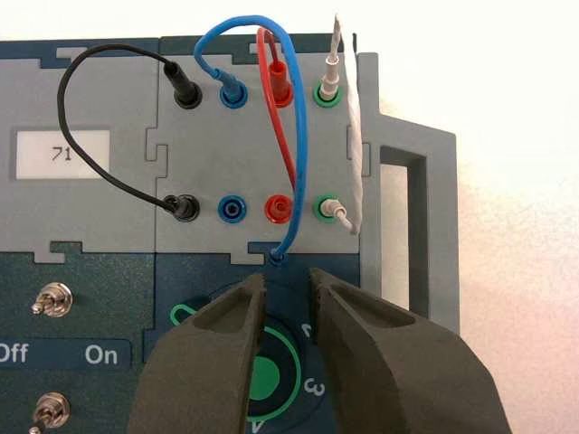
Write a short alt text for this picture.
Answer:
A gripper above a puzzle-patterned panel with coloured cables, sockets and toggle switches.
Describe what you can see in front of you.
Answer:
A grey and dark panel with interlocking puzzle-like edges has two rows of black, blue, red and green sockets, with matching cables in black, blue, red and white. On the left are a small screen, toggle switches and an Off/On label, and a grey handle is on the right. Your gripper fingers reach in from the bottom, over a dial with green markings.
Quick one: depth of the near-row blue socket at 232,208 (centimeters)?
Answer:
~18.7 centimeters
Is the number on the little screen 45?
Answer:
No, it reads 71.
